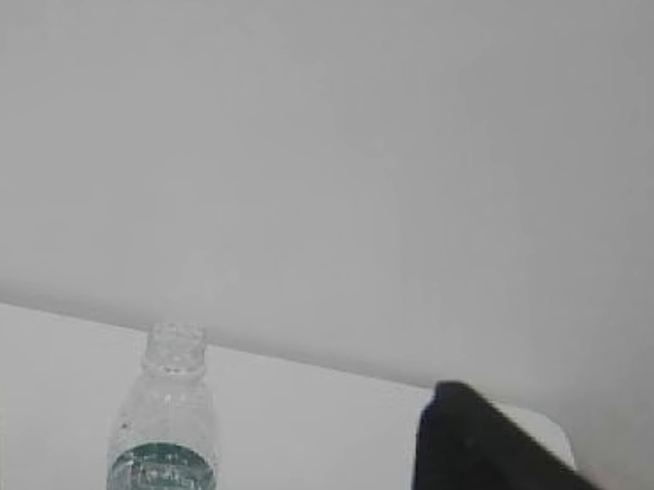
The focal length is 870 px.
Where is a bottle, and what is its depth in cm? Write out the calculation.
Location: (162, 462)
Endpoints: (108, 471), (216, 478)
Apparent size = sqrt((216 - 108)^2 + (478 - 471)^2) = 108 px
Actual size: about 5.2 cm
Distance from the camera = focal length * actual size / apparent size = 870 * 5.2 / 108 = 41.9 cm
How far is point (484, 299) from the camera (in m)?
0.68
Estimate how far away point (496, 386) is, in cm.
71.3
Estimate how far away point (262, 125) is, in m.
0.64
